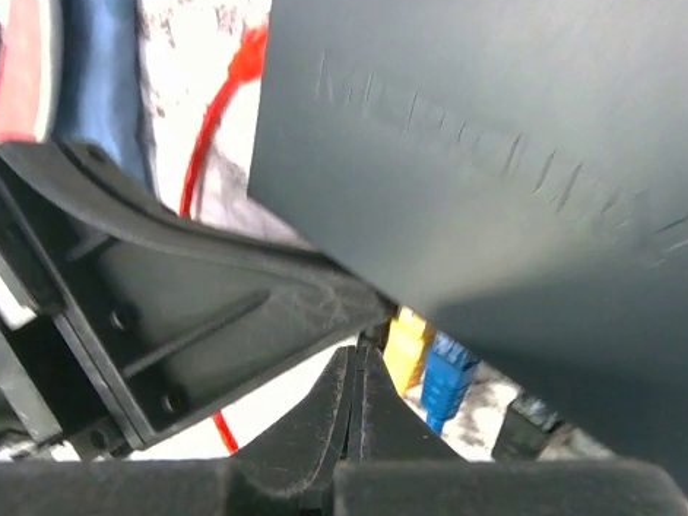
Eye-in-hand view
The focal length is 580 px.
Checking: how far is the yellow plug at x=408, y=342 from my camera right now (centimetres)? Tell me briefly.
About 17.2 cm.

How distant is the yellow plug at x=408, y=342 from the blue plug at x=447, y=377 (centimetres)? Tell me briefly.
Roughly 1.7 cm in a straight line.

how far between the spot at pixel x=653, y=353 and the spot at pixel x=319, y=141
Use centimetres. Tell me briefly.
roughly 10.3 cm

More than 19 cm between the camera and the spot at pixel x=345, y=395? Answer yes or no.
No.

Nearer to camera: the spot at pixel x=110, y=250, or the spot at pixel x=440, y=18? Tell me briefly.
That's the spot at pixel x=440, y=18.

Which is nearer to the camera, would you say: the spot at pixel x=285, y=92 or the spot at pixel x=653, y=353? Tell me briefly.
Pretty sure it's the spot at pixel x=653, y=353.

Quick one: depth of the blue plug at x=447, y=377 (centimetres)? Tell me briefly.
Roughly 16.2 cm.

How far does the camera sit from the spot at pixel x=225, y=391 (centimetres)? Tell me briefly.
It's 17.8 cm away.

